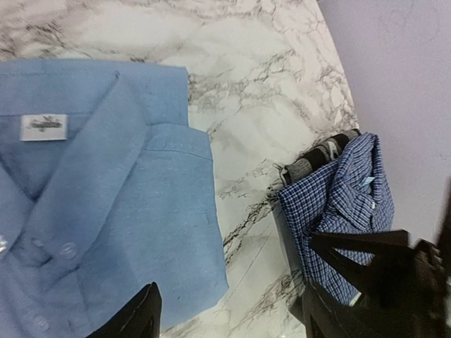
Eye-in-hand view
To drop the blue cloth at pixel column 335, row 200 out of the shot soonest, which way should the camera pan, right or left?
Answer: Left
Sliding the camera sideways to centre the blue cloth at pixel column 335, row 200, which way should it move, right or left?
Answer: Right
